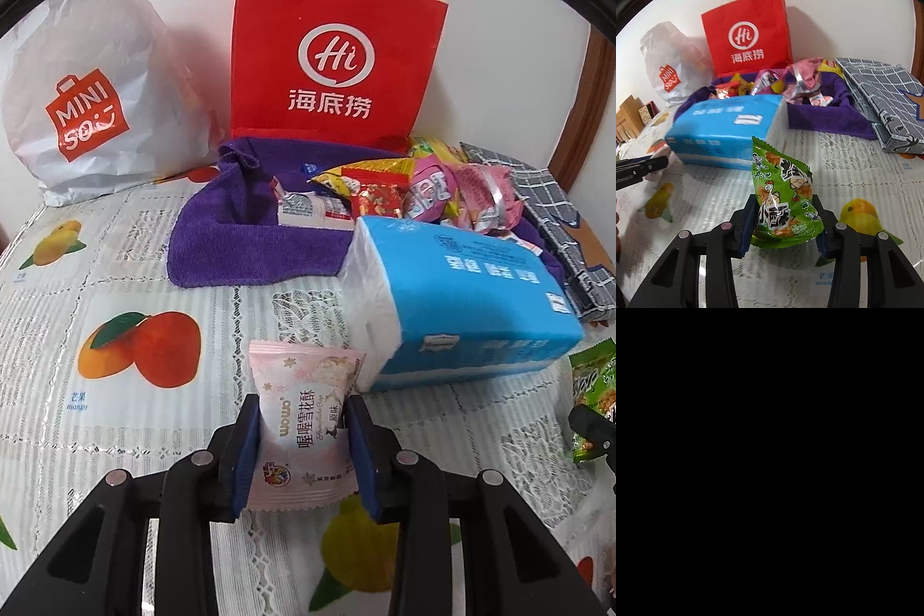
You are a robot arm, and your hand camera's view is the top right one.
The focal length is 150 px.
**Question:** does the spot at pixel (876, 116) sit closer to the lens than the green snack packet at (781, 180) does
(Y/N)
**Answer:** N

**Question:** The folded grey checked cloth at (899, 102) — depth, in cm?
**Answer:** 19.7 centimetres

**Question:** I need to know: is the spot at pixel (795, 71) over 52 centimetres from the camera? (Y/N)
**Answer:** N

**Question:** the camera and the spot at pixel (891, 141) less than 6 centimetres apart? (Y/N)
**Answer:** N

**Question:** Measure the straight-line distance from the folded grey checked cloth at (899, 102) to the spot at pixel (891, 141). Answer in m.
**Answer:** 0.163 metres

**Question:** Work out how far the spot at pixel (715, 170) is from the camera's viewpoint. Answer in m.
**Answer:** 0.178 metres

